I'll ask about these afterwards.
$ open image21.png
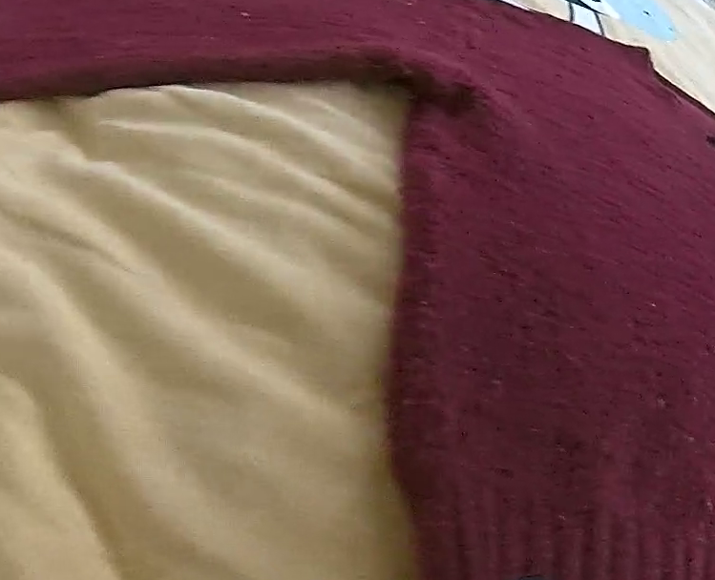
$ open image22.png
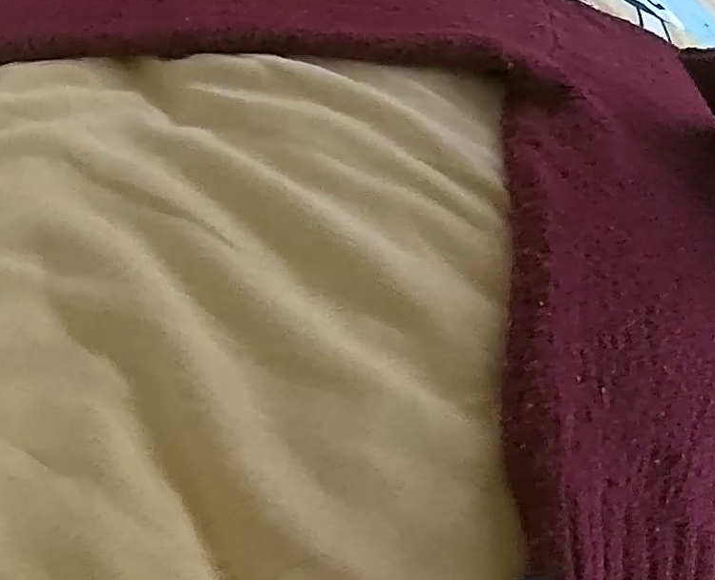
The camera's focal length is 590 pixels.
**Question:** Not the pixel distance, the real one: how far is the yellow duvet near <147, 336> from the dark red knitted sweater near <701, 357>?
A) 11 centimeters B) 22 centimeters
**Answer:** B)

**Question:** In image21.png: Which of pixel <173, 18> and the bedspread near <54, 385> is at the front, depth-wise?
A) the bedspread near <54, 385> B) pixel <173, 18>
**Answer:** A)

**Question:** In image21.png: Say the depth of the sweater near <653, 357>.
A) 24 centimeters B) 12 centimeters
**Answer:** A)

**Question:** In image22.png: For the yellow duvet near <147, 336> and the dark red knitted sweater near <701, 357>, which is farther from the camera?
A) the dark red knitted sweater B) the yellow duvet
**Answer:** A)

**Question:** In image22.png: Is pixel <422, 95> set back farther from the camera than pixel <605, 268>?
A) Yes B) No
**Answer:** A)

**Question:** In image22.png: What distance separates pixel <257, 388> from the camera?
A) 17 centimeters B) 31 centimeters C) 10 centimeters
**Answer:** A)

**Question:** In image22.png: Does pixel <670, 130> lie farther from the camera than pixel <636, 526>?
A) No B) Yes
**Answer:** B)

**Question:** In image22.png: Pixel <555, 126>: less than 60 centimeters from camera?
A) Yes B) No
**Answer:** A)

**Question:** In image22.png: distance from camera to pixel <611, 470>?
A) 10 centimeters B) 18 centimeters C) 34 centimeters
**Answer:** B)

